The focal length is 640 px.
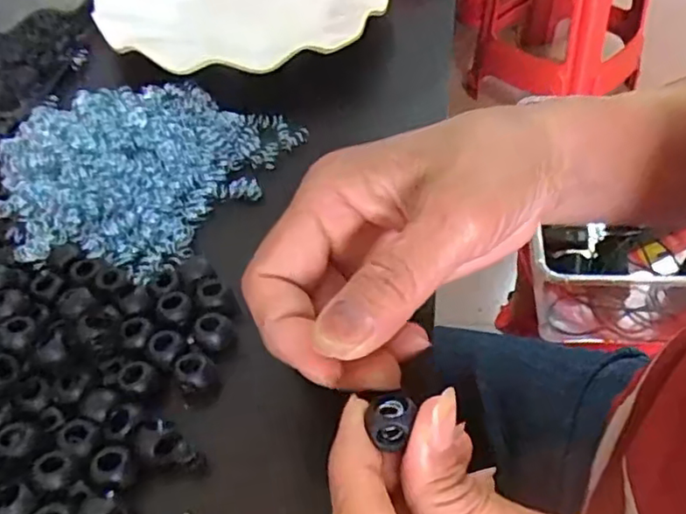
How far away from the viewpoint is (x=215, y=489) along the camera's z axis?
9.55 inches

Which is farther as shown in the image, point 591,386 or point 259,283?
point 591,386

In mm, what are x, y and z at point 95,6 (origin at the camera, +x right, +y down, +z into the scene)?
(-149, -154, 415)

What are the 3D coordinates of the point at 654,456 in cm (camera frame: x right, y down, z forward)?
(15.1, 9.8, 29.2)

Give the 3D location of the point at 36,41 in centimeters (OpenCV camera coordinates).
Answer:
(-18.3, -13.0, 41.3)

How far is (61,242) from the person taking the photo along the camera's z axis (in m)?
0.298

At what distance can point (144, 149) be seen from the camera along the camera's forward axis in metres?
0.323

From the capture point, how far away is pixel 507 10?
1.621m

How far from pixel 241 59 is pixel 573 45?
1.116m

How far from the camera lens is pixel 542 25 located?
1716mm

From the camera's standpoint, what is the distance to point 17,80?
15.50 inches

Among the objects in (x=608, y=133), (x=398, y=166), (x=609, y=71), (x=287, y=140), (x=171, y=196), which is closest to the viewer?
(x=398, y=166)

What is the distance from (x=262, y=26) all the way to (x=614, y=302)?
0.504 m

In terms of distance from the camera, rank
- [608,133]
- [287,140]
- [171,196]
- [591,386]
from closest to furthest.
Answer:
[608,133] < [171,196] < [287,140] < [591,386]

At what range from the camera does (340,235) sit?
0.213m

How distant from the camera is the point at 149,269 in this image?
293 millimetres

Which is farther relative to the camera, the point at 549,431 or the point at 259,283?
the point at 549,431

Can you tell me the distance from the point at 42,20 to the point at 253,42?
130 mm

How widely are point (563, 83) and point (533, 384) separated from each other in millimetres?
1087

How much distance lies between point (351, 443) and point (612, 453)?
0.218m

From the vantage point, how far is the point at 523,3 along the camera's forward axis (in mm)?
1632

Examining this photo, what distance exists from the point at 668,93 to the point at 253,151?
214 mm

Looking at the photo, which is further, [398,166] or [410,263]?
[398,166]
